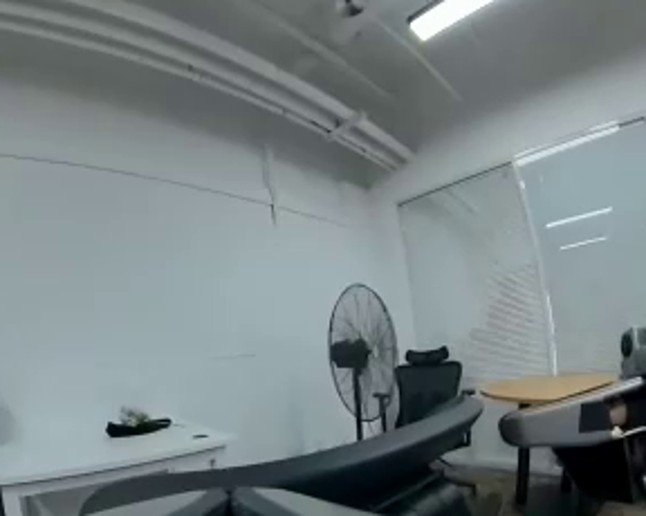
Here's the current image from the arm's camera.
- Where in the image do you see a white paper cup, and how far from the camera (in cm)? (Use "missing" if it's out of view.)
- missing
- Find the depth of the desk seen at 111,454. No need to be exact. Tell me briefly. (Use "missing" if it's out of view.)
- Estimated at 91 centimetres.
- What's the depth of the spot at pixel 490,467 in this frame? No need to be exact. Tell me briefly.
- Depth: 248 centimetres.
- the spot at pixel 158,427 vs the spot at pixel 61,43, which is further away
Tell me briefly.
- The more distant is the spot at pixel 61,43.
